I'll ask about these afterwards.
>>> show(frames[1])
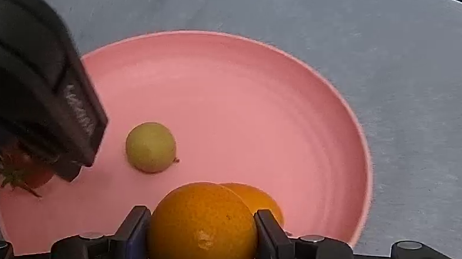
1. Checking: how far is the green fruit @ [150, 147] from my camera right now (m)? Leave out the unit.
0.225
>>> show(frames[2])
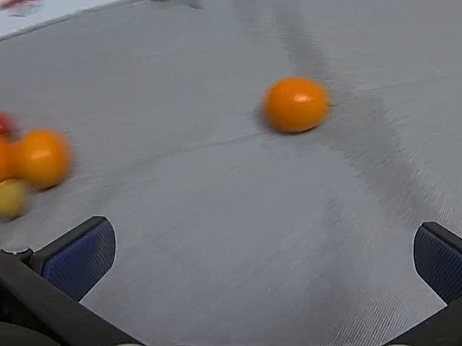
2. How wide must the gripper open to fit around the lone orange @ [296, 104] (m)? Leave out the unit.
0.045
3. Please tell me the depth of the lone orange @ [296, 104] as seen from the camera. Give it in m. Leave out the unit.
0.295
